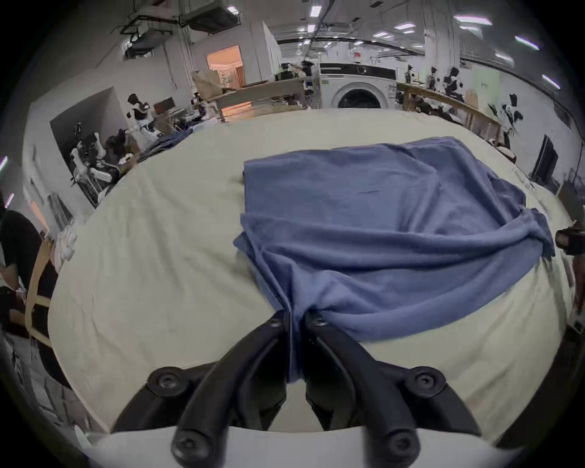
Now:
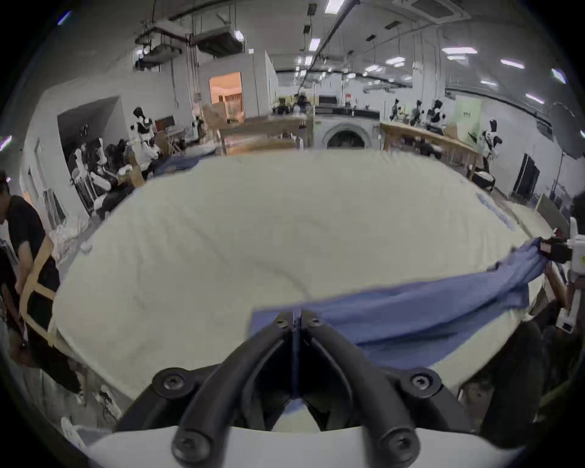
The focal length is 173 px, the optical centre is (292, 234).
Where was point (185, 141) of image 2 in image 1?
[186, 120]
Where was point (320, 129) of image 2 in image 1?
[329, 89]
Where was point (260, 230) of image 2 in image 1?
[231, 217]
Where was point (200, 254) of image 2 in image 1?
[148, 262]
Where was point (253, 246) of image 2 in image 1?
[217, 247]
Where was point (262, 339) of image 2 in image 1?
on the gripper
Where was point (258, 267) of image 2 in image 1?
[218, 292]
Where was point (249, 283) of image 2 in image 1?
[202, 323]
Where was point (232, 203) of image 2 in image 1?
[205, 177]
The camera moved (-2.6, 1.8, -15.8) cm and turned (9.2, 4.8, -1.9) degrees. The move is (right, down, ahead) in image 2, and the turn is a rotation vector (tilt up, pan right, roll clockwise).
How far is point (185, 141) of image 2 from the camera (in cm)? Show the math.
Same point in image 1: (186, 120)
Lens distortion: too large to triangulate
Depth ≈ 287.1 cm
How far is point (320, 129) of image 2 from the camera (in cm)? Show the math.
Same point in image 1: (329, 89)
Lens distortion: too large to triangulate
Depth ≈ 123.8 cm
